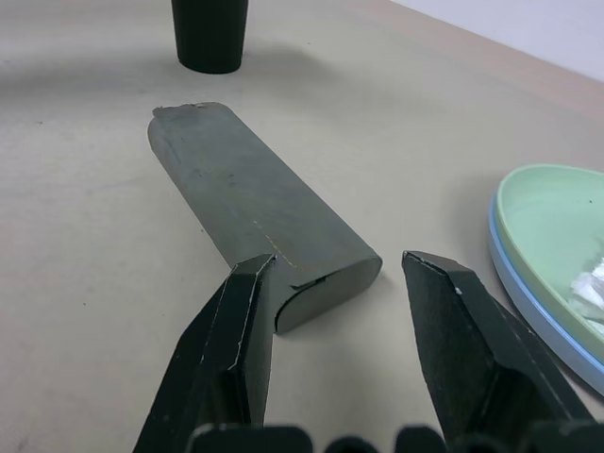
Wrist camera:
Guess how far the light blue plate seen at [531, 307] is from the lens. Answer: 16.4 cm
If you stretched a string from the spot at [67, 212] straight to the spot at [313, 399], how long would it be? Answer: 15.2 cm
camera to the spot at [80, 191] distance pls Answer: 20.1 cm
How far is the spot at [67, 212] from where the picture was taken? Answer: 18.8 cm
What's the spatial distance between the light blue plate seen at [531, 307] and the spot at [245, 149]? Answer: 16.4 cm
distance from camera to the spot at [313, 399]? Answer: 13.3 cm
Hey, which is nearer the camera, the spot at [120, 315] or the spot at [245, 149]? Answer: The spot at [120, 315]
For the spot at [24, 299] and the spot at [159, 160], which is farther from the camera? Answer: The spot at [159, 160]
